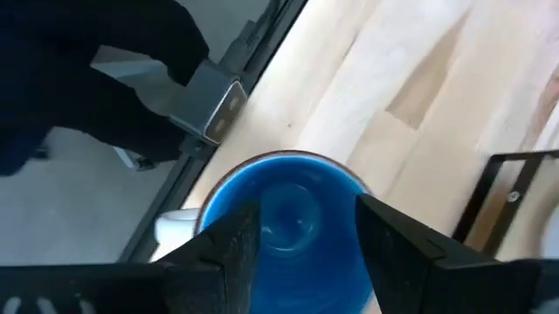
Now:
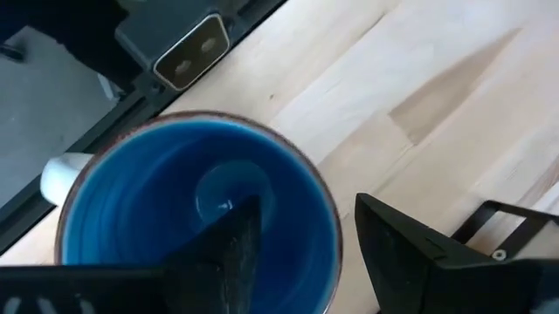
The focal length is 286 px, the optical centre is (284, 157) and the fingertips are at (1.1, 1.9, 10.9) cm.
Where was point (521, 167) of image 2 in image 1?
[511, 117]
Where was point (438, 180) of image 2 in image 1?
[445, 150]
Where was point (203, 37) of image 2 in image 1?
[230, 98]
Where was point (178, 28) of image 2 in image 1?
[213, 99]
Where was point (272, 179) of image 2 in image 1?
[311, 191]
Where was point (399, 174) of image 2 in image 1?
[411, 156]
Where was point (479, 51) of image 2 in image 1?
[444, 35]
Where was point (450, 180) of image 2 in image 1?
[455, 147]
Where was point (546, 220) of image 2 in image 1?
[542, 156]
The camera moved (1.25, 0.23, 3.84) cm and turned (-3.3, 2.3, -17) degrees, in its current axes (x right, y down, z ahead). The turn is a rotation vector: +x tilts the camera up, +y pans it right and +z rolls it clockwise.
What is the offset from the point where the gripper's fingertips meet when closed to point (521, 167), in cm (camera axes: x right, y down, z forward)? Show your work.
Same point in image 1: (511, 117)
Lens distortion: small
Without the rotation = (511, 117) rotated by (3.3, -2.3, 17) degrees = (498, 167)
Disparity in x = 498 - 521 = -23 px
Pixels from centre = 498 - 284 = 214 px
Depth = (focal length * move right - pixels from centre * move ahead) / disparity = (286 * 1.25 - 214 * 3.84) / (-23) = (357.5 - 821.76) / (-23) = -464.26 / (-23) = 20.2 cm
Right of the camera: about 16.9 cm
Down from the camera: about 0.6 cm
Offset = (right, down, depth) - fingertips = (16.9, 0.6, 20.2) - (1.1, 1.9, 10.9) = (15.8, -1.3, 9.3) cm
Between the fingers? no
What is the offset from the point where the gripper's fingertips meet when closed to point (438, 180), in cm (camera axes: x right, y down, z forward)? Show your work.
Same point in image 1: (445, 150)
Lens distortion: small
Without the rotation = (445, 150) rotated by (3.3, -2.3, 17) degrees = (428, 179)
Disparity in x = 428 - 438 = -10 px
Pixels from centre = 428 - 284 = 144 px
Depth = (focal length * move right - pixels from centre * move ahead) / disparity = (286 * 1.25 - 144 * 3.84) / (-10) = (357.5 - 552.96) / (-10) = -195.46 / (-10) = 19.5 cm
Right of the camera = (x - centre x) * depth / focal length = (438 - 284) * 19.5 / 286 = 10.5 cm
Down from the camera = (y - centre y) * depth / focal length = (180 - 157) * 19.5 / 286 = 1.6 cm
Offset = (right, down, depth) - fingertips = (10.5, 1.6, 19.5) - (1.1, 1.9, 10.9) = (9.4, -0.3, 8.6) cm
Between the fingers? no
